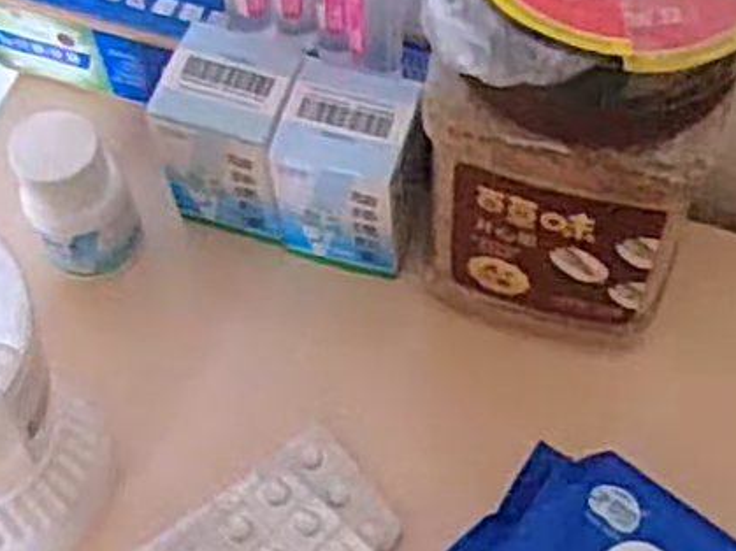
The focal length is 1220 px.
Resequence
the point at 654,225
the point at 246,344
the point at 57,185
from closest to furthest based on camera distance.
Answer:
the point at 654,225
the point at 57,185
the point at 246,344

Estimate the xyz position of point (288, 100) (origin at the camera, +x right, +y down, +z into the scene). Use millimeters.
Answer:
(-27, -61, 430)

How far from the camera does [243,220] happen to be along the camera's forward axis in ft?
1.550

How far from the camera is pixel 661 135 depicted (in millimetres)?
358

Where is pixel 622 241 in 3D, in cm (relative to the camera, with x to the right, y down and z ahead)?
(8.3, -1.1, 39.2)

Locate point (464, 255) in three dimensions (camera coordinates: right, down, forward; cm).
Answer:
(3.5, -0.7, 43.5)

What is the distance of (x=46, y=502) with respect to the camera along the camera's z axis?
399mm

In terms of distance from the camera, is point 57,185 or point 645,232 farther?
point 57,185

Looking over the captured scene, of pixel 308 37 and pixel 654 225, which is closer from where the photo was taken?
pixel 654 225

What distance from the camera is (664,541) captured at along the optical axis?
37.7 cm

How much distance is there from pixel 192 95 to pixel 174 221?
82 millimetres

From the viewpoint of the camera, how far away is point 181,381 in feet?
1.657

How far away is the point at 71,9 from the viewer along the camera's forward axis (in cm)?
48.3

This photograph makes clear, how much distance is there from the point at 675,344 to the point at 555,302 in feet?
0.243

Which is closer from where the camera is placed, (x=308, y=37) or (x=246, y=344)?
(x=308, y=37)

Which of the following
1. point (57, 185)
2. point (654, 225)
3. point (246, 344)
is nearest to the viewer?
point (654, 225)

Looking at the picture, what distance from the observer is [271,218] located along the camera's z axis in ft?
1.508

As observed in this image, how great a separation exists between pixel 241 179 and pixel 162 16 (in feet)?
0.279

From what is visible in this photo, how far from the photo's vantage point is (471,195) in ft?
1.301

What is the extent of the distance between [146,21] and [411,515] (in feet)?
0.756

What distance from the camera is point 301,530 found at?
42.7 cm

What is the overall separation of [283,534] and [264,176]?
0.126m

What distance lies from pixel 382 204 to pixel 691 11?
0.146m
